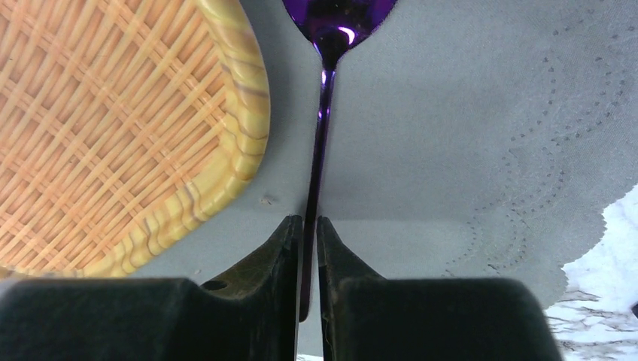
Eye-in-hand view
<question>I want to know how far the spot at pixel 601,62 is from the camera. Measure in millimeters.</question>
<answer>105 millimeters</answer>
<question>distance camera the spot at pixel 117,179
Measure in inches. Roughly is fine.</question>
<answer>5 inches</answer>
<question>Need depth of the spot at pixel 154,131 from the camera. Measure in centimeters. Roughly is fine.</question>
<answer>12 centimeters</answer>
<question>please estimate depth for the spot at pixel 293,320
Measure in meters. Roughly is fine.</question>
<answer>0.12 meters</answer>
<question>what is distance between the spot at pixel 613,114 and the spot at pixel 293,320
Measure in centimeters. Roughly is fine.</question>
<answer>13 centimeters</answer>
